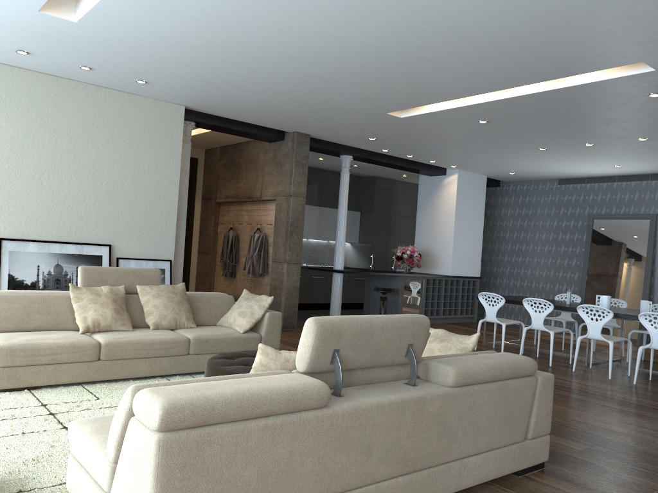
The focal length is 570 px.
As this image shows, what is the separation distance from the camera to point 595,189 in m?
10.7

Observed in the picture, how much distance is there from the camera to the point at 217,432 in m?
2.05

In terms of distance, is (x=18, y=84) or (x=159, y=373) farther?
(x=18, y=84)

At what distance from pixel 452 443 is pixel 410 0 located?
2.87 meters

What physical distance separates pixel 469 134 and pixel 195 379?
6460 millimetres

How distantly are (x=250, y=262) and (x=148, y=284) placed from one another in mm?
3604

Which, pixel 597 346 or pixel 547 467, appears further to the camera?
pixel 597 346

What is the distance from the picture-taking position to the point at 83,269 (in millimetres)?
5269

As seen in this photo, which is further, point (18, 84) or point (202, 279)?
point (202, 279)

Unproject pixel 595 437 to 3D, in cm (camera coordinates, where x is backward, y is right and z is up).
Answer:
(-424, 199, -142)

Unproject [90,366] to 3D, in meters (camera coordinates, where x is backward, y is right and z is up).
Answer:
(-4.63, -1.93, -0.97)

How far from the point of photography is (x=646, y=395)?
5843 millimetres

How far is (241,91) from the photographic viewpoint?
652 centimetres

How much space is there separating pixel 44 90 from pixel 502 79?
16.1 feet

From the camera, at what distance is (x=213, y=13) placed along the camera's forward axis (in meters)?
4.35

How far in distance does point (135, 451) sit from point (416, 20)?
3524 millimetres

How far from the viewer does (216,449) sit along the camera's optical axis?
2.04 meters

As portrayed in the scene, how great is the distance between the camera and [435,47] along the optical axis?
15.5 feet

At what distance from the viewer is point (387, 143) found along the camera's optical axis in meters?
8.95

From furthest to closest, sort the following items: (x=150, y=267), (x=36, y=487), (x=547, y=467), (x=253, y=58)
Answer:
(x=150, y=267), (x=253, y=58), (x=547, y=467), (x=36, y=487)

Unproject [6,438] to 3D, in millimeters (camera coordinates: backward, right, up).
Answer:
(-3324, -1880, -1123)

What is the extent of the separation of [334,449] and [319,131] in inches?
257

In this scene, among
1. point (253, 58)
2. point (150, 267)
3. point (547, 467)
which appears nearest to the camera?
point (547, 467)
